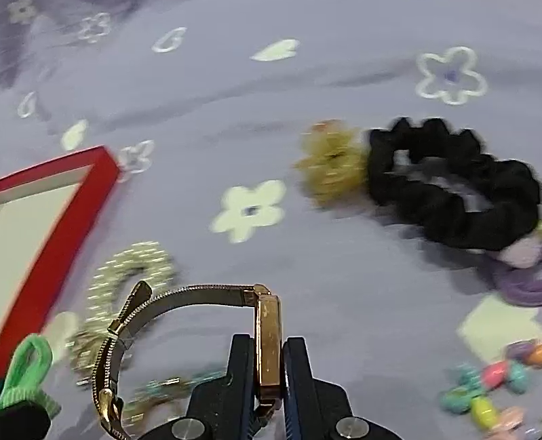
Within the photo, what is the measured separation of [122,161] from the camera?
329 mm

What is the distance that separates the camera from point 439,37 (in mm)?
260

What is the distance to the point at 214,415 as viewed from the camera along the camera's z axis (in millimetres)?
82

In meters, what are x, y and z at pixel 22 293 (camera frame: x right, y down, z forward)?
(-0.154, 0.044, 0.223)

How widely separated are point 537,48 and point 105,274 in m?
0.323

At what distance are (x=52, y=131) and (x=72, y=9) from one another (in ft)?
0.572

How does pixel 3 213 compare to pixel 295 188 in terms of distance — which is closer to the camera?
pixel 295 188

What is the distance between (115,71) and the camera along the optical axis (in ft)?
1.359

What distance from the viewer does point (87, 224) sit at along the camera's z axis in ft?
0.923

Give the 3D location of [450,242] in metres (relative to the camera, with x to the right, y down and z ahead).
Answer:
(0.070, 0.008, 0.153)

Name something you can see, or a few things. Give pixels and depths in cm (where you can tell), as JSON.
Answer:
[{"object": "gold watch", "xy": [266, 337], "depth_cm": 11.4}, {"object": "mesh band", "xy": [146, 309]}, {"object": "black scrunchie", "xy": [450, 188]}]

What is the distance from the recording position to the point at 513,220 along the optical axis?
0.144 m

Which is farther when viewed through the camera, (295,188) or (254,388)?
(295,188)

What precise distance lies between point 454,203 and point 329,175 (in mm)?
65

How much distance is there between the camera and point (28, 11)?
45.9 centimetres

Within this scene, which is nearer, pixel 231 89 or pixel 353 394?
pixel 353 394

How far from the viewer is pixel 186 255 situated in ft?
0.754

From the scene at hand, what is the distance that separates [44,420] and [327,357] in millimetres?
118
